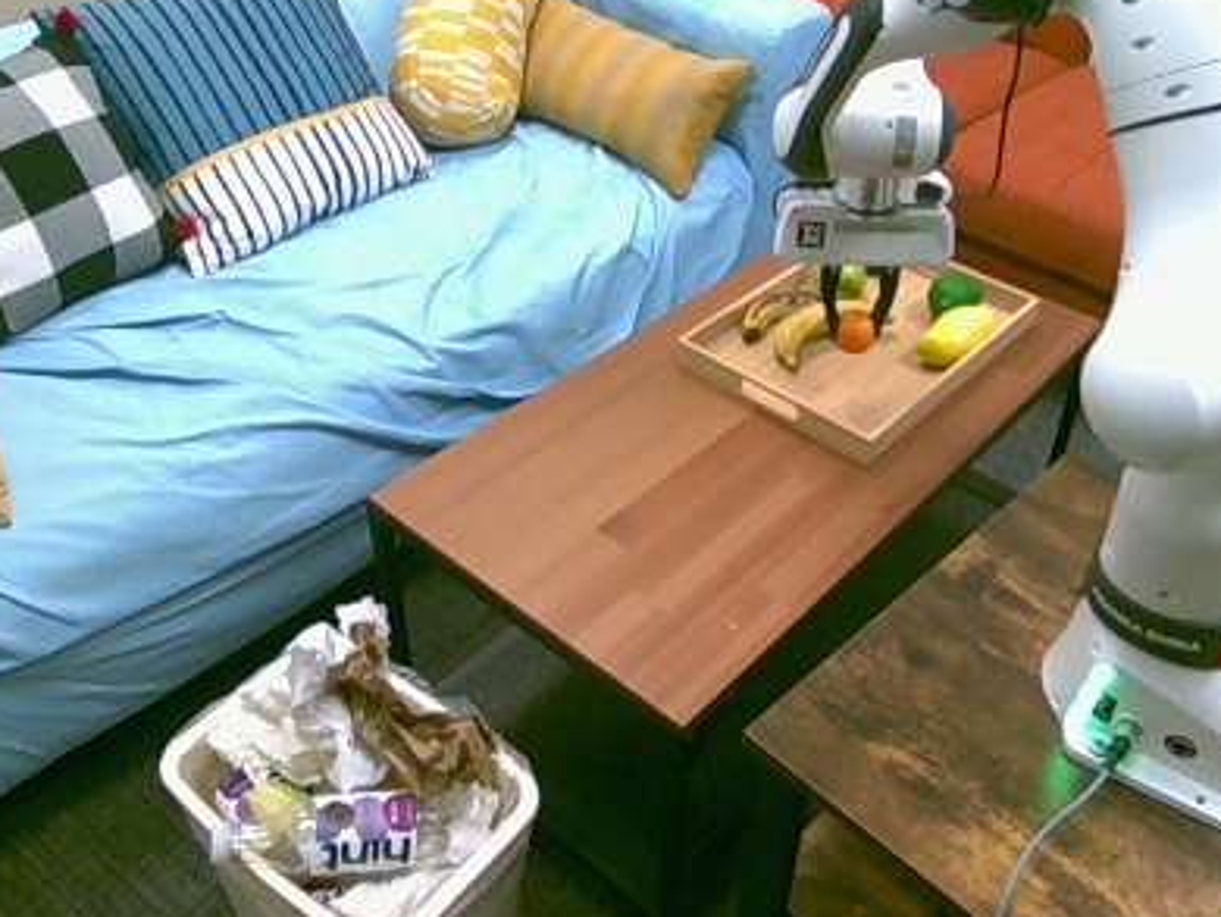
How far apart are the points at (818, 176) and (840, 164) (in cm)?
2.5
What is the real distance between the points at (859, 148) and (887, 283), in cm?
24.3
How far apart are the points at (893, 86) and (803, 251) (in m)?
0.23
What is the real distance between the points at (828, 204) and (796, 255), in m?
0.07
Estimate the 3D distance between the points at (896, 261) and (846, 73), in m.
0.33
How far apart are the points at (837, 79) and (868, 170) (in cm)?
13.3
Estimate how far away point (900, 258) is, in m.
1.40
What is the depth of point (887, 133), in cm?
121.9
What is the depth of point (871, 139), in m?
1.22
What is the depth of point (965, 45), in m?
1.06
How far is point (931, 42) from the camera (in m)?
1.06
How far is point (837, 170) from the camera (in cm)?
123.6
